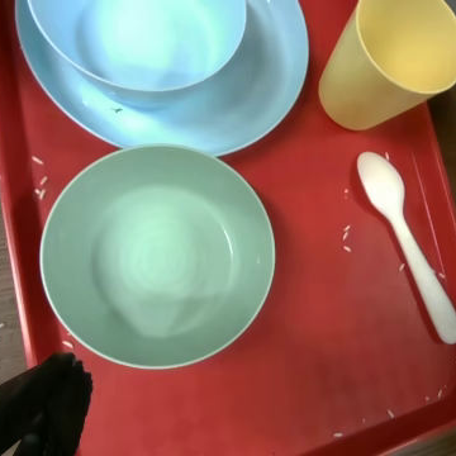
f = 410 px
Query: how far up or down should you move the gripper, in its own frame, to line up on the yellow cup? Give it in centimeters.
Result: up: 5.0
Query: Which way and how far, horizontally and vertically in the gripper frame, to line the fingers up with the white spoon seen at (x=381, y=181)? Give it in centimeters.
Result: right: 7.3; down: 3.2
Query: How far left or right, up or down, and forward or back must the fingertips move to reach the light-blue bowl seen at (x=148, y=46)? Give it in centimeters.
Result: left: 9.2; up: 6.2; forward: 23.2
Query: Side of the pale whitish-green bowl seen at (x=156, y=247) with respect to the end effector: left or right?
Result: left
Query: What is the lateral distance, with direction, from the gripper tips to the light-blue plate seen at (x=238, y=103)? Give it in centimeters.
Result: left: 3.2
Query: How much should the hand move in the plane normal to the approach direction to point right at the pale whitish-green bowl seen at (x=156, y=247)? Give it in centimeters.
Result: left: 8.0; down: 5.2
